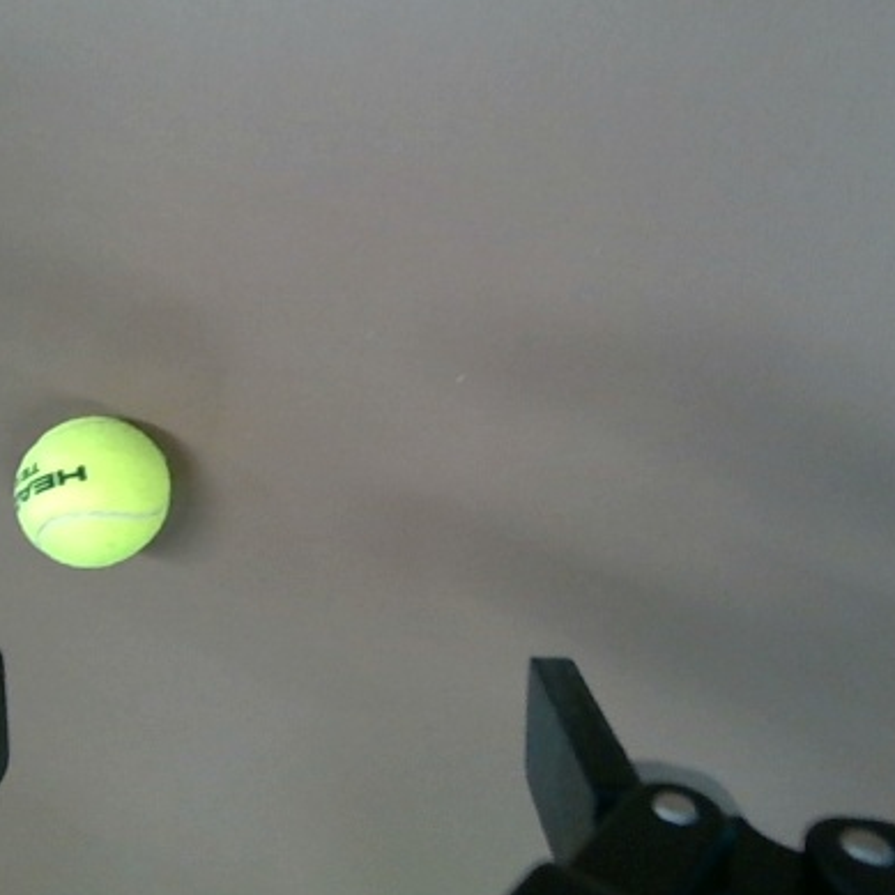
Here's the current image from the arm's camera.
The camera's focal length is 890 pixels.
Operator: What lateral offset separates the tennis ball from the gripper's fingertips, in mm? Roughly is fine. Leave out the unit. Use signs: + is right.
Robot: -87
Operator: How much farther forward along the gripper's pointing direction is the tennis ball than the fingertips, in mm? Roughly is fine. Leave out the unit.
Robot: 209
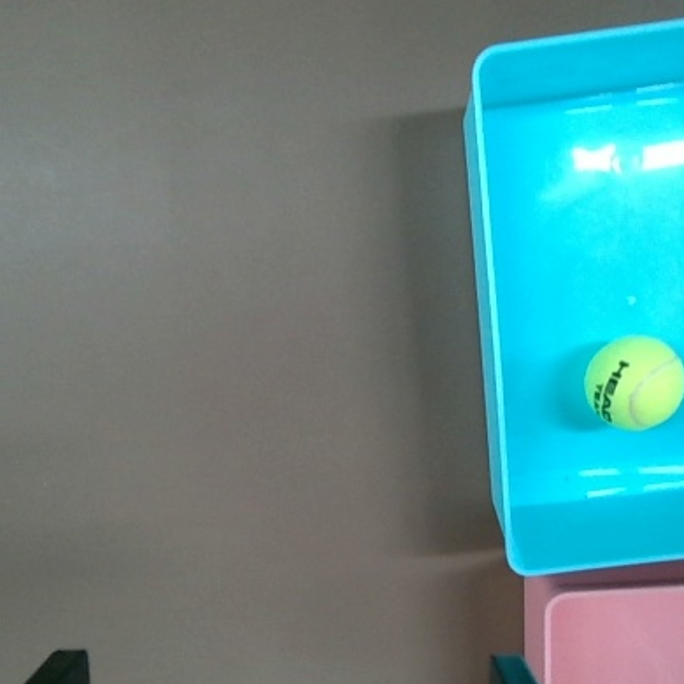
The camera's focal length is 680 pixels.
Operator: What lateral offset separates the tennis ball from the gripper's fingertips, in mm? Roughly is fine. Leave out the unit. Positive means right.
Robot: 213
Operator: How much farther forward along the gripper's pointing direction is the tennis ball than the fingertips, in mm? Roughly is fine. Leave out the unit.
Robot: 296
